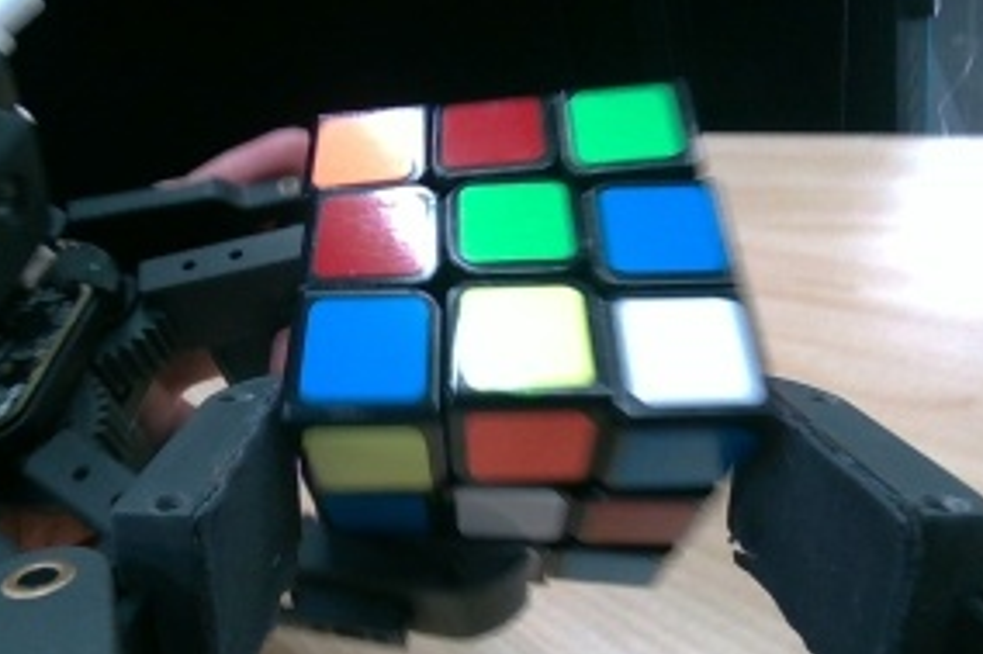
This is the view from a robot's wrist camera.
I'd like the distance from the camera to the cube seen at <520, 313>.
9.9cm.
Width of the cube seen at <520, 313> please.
5.5cm.
